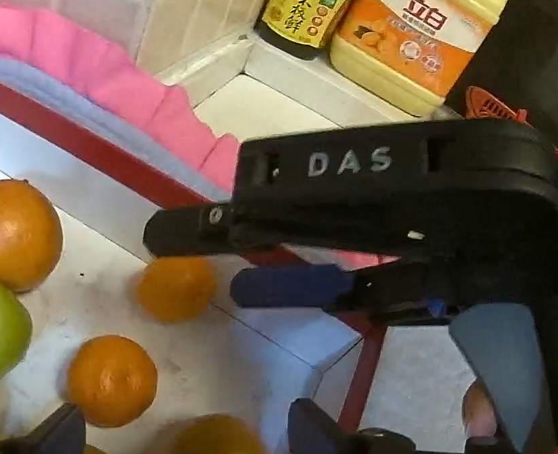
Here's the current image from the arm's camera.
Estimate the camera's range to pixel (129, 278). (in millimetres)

274

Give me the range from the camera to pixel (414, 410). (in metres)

0.288

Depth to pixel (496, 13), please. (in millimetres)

469

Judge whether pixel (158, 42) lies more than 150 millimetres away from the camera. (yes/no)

yes

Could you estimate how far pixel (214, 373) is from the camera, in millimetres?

258

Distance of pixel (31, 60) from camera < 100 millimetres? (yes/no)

no

